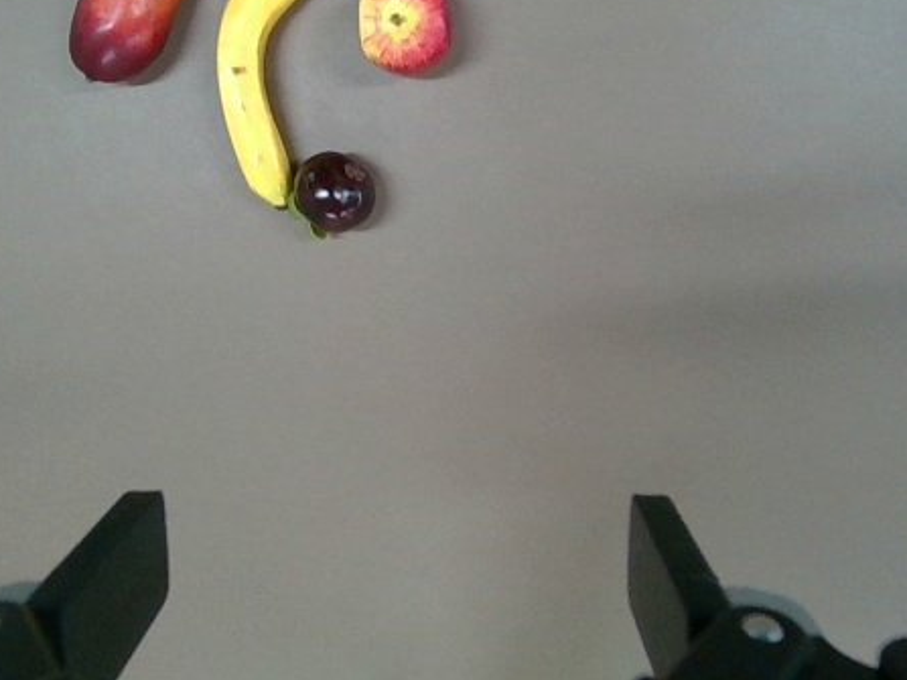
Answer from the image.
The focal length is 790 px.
<question>How far is the apple seen at (402, 7) from the end of the gripper fingers? Round it.</question>
<answer>43 centimetres</answer>
